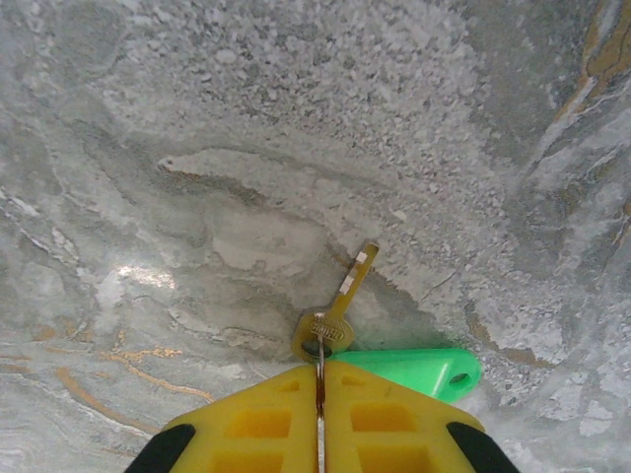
Prompt: Depth to the point at <91, 353>, please. (in centimeters)
Response: 9.3 centimeters.

Prompt: How far into the scene is the point at <145, 296>, counting from the camera (centimeters)?
Response: 8.9 centimeters.

Prompt: Which one is deeper in the image, the point at <335, 344> or the point at <250, 82>?
Response: The point at <335, 344>.

Prompt: How far from the camera would you say the point at <341, 227> is (centimeters)?
Response: 8.7 centimeters.

